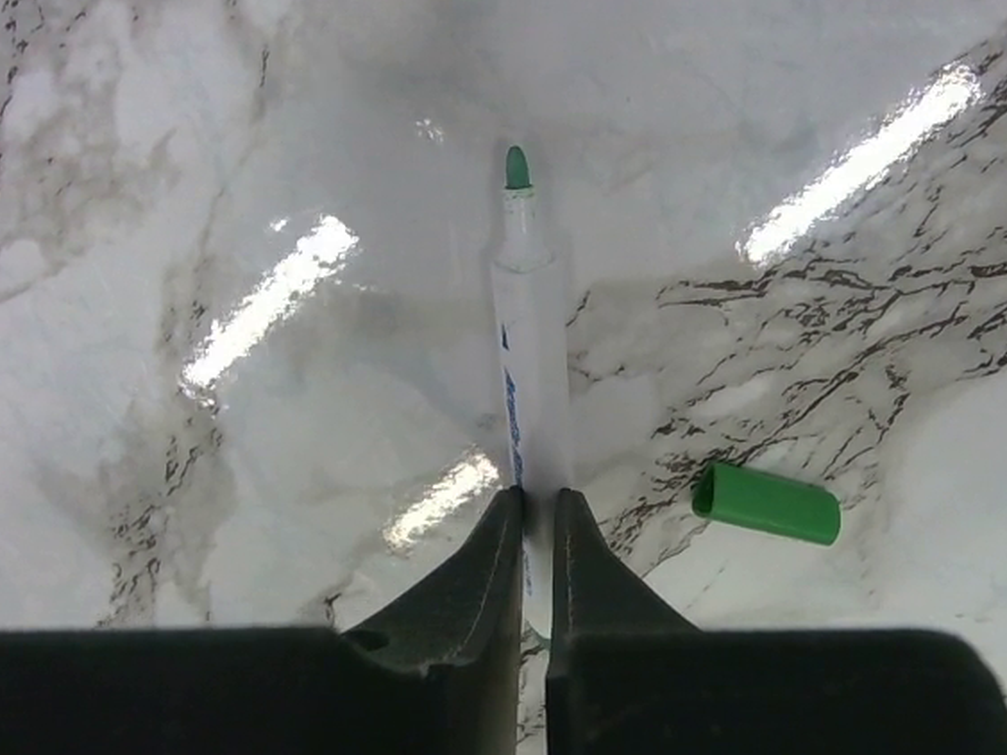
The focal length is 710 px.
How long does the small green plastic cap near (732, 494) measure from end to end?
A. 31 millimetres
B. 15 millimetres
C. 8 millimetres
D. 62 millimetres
A

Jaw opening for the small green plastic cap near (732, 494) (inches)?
0.5 inches.

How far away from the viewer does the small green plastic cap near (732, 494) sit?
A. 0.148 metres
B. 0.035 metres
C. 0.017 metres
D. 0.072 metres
A

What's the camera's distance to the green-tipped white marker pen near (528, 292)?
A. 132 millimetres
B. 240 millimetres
A

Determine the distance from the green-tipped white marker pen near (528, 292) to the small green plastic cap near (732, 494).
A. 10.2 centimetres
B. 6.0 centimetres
B

